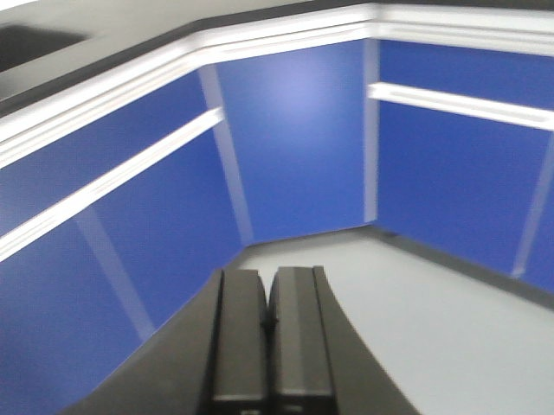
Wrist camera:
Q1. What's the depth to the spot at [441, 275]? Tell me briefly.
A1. Relative to the camera, the spot at [441, 275] sits at a depth of 119.1 centimeters.

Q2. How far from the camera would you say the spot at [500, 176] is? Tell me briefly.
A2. In this image, the depth of the spot at [500, 176] is roughly 94.8 centimeters.

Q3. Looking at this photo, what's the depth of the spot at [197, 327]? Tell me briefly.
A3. From where the picture was taken, the spot at [197, 327] is about 9.0 centimeters away.

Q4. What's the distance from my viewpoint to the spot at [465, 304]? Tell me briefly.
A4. In camera coordinates, the spot at [465, 304] has a depth of 110.8 centimeters.

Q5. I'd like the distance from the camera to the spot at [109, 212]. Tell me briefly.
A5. The spot at [109, 212] sits 87.6 centimeters from the camera.

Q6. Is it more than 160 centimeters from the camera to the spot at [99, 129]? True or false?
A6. false

